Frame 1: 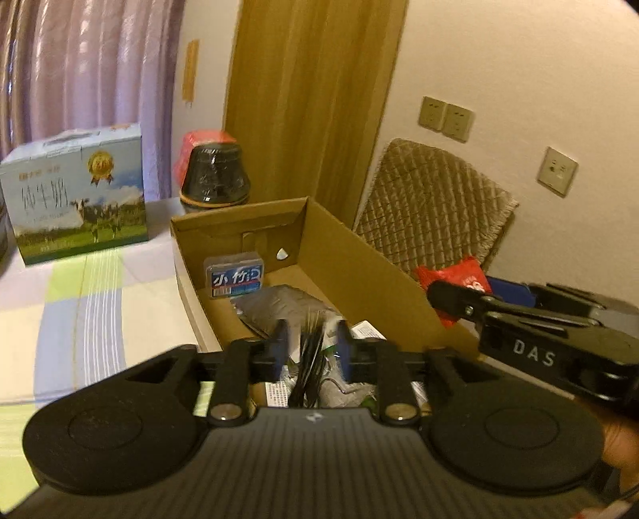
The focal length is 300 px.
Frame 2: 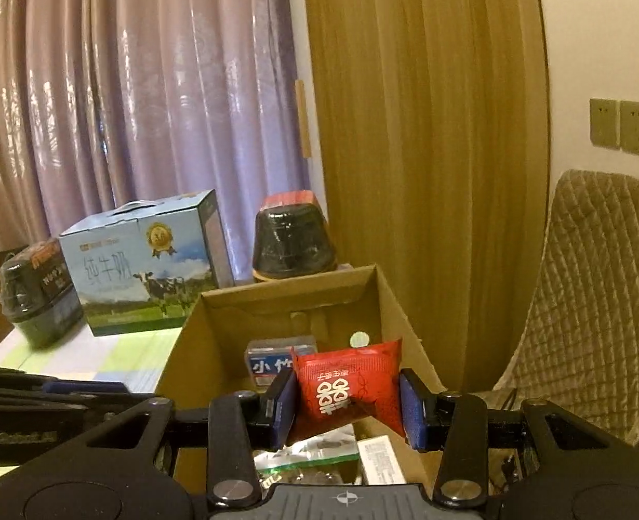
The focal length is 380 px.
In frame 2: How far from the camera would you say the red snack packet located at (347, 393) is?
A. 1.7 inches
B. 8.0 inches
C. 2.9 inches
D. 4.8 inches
D. 4.8 inches
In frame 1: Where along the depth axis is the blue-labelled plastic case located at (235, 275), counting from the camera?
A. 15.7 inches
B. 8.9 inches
A. 15.7 inches
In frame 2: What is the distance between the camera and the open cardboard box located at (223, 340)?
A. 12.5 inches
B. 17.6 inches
B. 17.6 inches
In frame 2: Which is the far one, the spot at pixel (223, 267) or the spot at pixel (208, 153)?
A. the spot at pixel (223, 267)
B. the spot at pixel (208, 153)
B. the spot at pixel (208, 153)
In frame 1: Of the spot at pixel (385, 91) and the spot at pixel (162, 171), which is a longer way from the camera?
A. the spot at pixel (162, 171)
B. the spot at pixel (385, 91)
A. the spot at pixel (162, 171)
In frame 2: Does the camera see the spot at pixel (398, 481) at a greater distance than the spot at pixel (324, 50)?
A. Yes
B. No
B. No
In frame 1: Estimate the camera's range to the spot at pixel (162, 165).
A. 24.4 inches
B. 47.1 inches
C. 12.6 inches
B. 47.1 inches
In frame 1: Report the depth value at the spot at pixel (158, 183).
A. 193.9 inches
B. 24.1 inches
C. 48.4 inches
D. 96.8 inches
C. 48.4 inches
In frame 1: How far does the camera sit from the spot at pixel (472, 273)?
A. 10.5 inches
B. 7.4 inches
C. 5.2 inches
B. 7.4 inches
